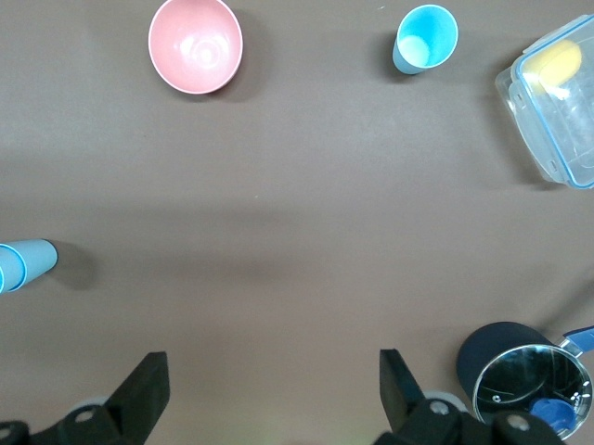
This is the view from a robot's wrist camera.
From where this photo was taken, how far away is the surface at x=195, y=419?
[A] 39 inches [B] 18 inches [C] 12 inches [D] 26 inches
D
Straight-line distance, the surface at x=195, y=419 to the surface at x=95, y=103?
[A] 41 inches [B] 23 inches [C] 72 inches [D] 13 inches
B
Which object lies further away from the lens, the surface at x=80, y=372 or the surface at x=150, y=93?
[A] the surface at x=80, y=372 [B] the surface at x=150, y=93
A
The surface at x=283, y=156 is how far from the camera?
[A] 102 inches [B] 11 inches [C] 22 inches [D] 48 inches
C
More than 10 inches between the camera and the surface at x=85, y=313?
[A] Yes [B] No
A
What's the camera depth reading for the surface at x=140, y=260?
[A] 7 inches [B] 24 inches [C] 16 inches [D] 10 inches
B
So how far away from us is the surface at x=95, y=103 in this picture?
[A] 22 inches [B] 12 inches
A
